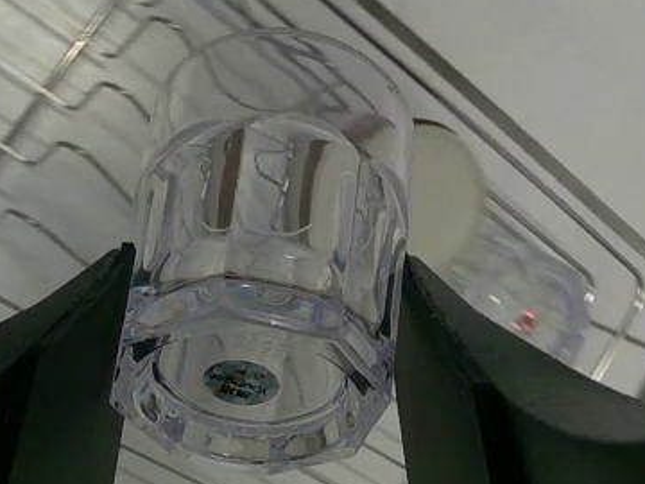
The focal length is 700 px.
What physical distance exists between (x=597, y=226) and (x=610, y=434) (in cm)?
44.2

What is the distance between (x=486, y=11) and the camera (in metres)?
0.414

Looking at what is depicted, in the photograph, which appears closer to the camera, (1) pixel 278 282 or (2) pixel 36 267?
(1) pixel 278 282

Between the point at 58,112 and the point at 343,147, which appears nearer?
the point at 343,147

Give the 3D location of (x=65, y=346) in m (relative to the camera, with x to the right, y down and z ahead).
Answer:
(-0.035, 0.014, 0.096)

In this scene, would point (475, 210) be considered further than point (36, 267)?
No

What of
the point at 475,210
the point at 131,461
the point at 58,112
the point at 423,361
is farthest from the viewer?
the point at 131,461

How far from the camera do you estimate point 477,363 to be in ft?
0.297

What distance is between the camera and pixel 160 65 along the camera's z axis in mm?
348

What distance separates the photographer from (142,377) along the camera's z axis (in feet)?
0.402

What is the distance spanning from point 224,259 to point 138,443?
29.3cm

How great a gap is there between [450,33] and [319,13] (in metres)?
0.084

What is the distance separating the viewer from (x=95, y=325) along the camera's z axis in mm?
112

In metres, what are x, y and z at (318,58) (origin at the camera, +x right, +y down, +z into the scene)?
(-0.001, -0.036, 0.136)

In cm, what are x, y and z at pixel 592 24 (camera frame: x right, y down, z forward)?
(17.3, -14.0, 44.5)

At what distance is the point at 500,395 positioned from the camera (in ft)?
0.261

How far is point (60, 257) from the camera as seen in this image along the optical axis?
1.133 ft

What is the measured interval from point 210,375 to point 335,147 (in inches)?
1.78

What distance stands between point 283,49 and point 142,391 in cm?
6.9

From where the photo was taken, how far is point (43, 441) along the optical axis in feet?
0.294

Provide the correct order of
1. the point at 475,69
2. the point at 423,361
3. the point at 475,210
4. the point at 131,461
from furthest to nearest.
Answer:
the point at 475,69, the point at 131,461, the point at 475,210, the point at 423,361

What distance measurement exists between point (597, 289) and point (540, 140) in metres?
0.113

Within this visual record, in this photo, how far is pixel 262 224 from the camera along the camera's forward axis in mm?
119
